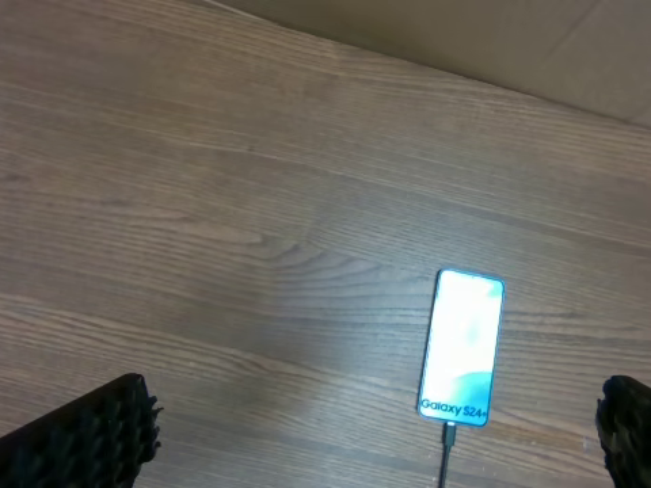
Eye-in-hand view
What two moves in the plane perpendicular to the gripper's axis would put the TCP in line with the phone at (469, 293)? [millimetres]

right 116 mm, down 190 mm

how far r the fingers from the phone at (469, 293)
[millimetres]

408 mm

